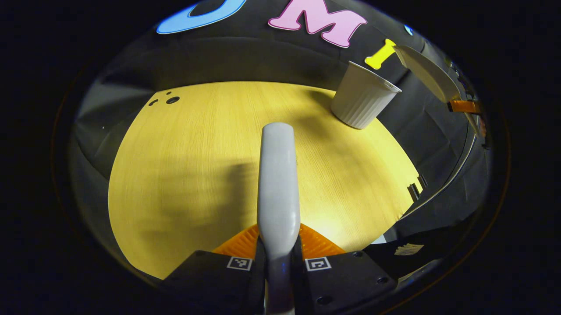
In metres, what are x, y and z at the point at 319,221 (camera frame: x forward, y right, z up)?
(0.191, 0.061, -0.107)

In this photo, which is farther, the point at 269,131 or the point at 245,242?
the point at 269,131

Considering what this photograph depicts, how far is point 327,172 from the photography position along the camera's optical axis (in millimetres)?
250

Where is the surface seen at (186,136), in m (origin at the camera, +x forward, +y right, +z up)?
(0.228, -0.182, 0.054)

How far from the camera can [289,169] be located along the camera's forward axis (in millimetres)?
124

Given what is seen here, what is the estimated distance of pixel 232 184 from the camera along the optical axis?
200 mm

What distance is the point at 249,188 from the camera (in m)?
0.202

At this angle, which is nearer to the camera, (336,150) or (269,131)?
(269,131)

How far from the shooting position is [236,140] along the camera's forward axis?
250 mm

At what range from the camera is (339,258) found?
62 millimetres

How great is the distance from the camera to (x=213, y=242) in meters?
0.142

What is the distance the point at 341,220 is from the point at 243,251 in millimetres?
177

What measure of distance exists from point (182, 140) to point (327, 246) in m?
0.288

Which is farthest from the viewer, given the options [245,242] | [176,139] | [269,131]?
[176,139]

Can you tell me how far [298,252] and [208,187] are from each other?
0.533 feet

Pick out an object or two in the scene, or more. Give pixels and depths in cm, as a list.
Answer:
- yellow wood desktop (184, 166): 19.6 cm
- grey broom handle (278, 179): 11.7 cm

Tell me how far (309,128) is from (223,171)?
0.216 m

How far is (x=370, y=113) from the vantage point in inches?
12.25
